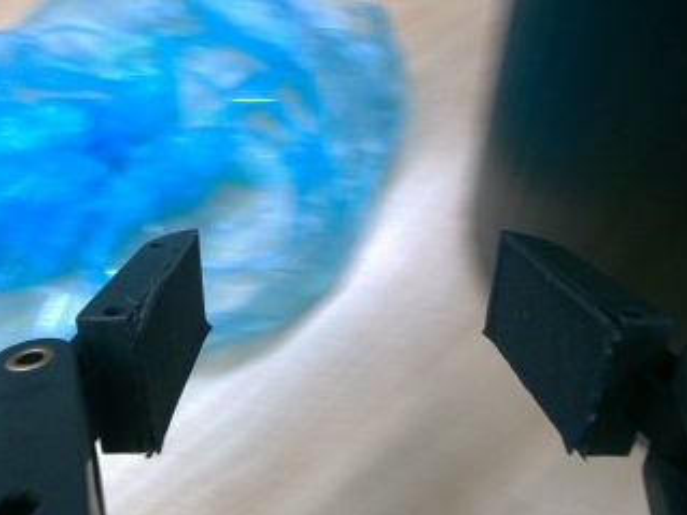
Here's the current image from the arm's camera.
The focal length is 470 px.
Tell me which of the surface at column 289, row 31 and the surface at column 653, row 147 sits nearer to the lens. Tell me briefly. The surface at column 653, row 147.
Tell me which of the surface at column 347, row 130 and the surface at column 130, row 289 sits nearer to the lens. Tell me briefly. The surface at column 130, row 289.
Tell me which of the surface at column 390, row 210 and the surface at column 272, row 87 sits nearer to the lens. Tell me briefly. The surface at column 390, row 210.
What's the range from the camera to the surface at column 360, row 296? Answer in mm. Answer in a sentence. That's 190 millimeters.
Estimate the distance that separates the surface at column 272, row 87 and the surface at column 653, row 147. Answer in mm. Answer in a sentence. The distance is about 189 millimeters.
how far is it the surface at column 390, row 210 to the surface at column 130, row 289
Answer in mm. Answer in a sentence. I'd say 147 millimeters.
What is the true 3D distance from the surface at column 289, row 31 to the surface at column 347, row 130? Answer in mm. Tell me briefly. Around 85 millimeters.
